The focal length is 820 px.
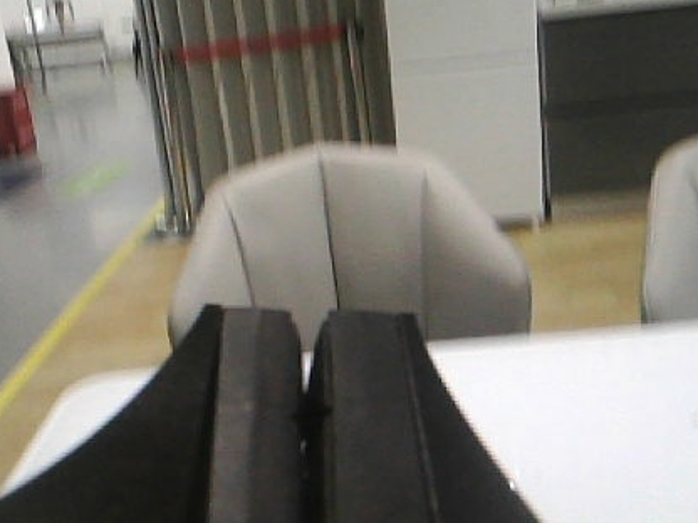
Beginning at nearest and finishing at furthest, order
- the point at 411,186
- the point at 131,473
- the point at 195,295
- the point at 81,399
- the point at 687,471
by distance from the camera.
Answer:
the point at 131,473, the point at 687,471, the point at 81,399, the point at 195,295, the point at 411,186

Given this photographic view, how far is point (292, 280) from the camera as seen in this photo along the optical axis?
119.4 cm

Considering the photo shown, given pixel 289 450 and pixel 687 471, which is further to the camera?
pixel 687 471

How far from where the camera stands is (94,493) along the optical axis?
0.07 m

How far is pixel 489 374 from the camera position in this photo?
875 mm

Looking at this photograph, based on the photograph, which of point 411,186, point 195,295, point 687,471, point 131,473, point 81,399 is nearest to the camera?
point 131,473

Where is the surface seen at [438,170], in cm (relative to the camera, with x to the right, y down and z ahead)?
(13.2, -13.4, 120.6)

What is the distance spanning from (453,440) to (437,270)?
3.568 ft

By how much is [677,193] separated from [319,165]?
0.49 metres

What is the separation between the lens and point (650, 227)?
107.1cm

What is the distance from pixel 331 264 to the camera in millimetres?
1219

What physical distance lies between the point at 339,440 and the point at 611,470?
2.223 feet

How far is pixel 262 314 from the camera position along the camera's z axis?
0.370 feet

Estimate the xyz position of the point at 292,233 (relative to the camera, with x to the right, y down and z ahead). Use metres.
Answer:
(-0.082, -0.040, 1.196)

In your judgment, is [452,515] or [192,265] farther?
[192,265]

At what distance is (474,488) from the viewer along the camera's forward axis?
8.2 centimetres

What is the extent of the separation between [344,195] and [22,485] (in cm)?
114.2

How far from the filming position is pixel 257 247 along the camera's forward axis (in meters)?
1.18

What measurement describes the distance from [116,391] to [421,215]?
49.6 centimetres

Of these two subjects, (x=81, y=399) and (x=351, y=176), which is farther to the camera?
(x=351, y=176)

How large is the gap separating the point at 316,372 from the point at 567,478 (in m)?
0.65

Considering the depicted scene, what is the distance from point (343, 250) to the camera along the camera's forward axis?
1215 mm

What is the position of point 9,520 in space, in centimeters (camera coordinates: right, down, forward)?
(-2.8, 2.1, 6.9)
